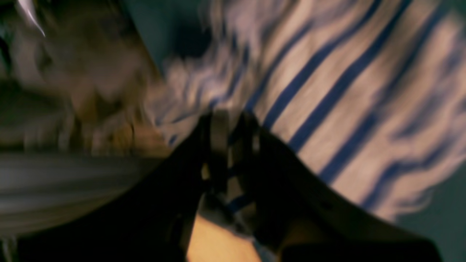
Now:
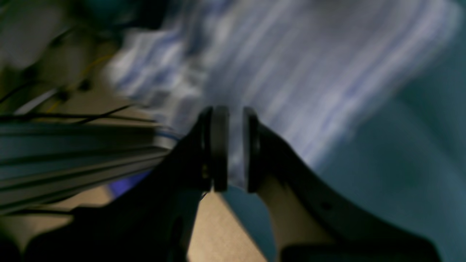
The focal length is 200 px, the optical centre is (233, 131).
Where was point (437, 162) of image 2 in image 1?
out of view
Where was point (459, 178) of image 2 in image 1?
out of view
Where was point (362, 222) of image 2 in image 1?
on the gripper
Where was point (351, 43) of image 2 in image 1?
[429, 93]
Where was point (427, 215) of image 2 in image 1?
out of view
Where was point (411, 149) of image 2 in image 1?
out of view
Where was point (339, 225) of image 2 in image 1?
on the gripper
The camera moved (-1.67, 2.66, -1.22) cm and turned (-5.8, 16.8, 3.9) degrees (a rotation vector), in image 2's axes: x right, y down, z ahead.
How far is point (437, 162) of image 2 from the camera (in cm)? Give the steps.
In image 1: out of view, so can't triangulate
Depth by eye ≈ 14.9 cm
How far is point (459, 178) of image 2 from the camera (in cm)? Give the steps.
In image 1: out of view, so can't triangulate
Depth by eye ≈ 14.6 cm
